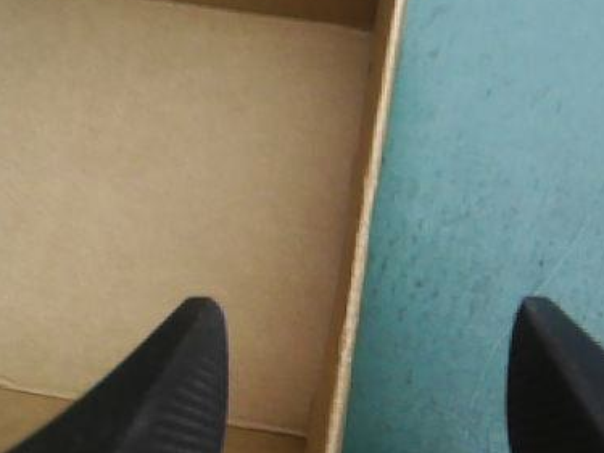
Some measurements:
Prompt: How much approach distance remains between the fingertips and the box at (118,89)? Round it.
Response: 24 cm.

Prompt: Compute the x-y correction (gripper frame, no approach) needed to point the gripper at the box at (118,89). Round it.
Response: Left by 11 cm; down by 3 cm.

